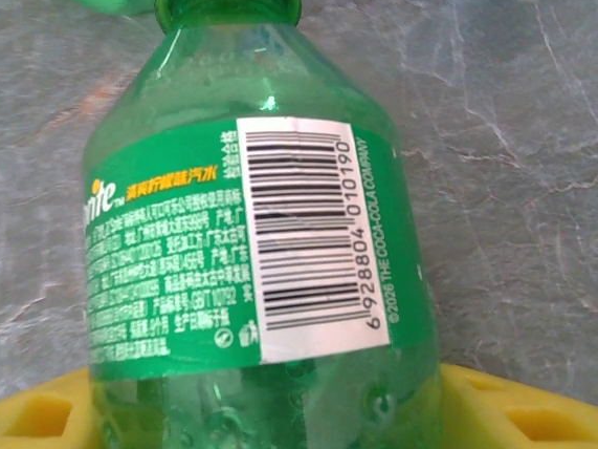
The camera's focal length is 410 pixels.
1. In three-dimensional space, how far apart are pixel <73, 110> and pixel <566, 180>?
Roughly 170 mm
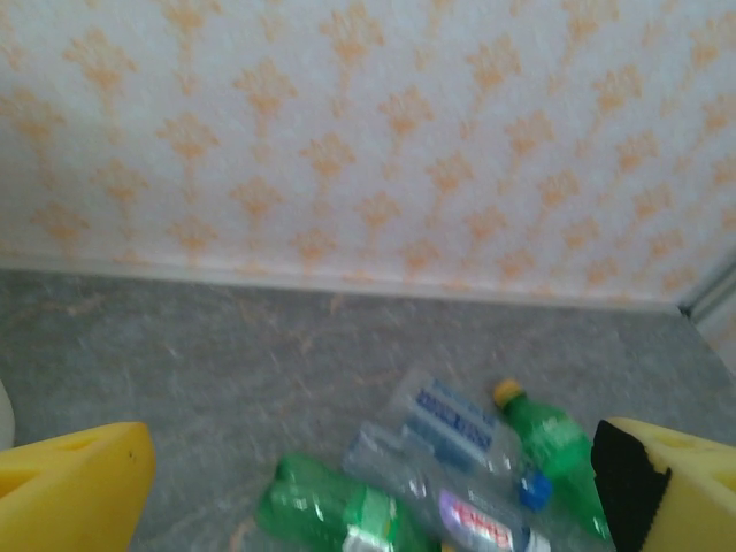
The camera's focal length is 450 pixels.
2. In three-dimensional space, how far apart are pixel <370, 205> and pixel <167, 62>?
Roughly 253 mm
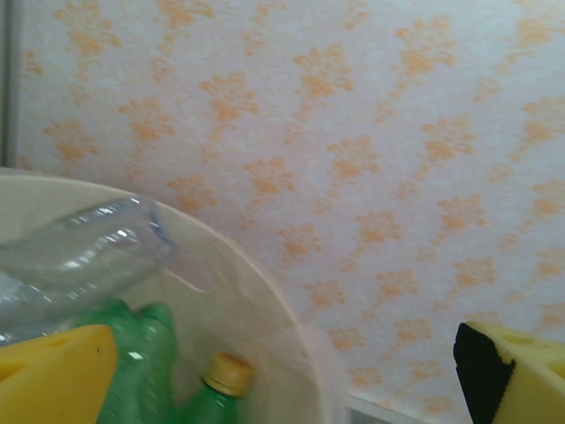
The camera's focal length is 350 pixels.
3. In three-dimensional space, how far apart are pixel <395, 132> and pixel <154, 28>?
Roughly 251 mm
